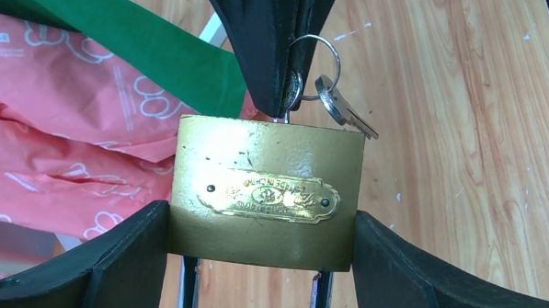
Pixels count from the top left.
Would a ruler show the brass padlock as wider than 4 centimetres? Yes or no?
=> Yes
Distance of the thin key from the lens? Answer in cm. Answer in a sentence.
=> It's 14 centimetres away.
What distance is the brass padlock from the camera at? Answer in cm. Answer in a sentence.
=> The brass padlock sits about 14 centimetres away.
